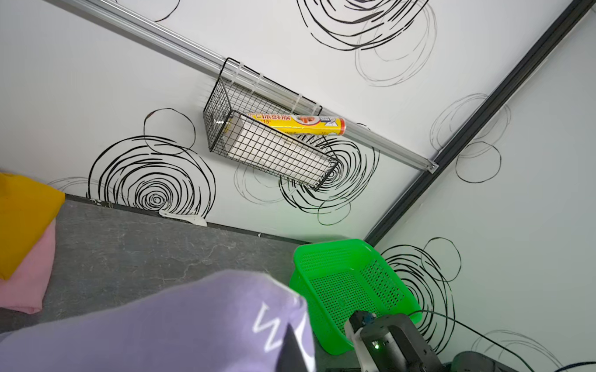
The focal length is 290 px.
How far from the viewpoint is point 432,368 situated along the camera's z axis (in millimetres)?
410

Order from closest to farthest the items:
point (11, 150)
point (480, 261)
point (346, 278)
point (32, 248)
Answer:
1. point (32, 248)
2. point (11, 150)
3. point (480, 261)
4. point (346, 278)

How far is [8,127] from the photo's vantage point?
1.725ft

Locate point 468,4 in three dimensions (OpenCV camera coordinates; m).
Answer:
(0.380, -0.387, 0.702)

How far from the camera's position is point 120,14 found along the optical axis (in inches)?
19.03

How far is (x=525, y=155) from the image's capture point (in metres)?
0.826

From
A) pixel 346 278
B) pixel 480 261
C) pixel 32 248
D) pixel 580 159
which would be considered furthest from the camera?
pixel 346 278

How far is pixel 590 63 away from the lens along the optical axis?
764 millimetres

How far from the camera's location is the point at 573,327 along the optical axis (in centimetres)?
69.3

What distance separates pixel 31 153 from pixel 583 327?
120.1cm

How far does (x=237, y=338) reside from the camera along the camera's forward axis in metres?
0.065

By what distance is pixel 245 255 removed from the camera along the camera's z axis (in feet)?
2.615

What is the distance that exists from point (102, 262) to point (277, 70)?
532 mm

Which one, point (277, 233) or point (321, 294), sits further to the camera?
point (277, 233)

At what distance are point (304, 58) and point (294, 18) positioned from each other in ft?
0.276

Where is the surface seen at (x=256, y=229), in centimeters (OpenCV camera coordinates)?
(-13.6, 12.8, 93.3)

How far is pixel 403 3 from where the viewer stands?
0.653 m

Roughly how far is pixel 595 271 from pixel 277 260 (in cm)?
68.1

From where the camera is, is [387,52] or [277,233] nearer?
[387,52]

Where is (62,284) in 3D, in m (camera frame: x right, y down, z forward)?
(-0.428, 0.167, 0.489)

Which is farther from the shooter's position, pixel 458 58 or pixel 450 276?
pixel 450 276

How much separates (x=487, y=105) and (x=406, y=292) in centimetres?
55.0

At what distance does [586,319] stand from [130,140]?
3.352ft
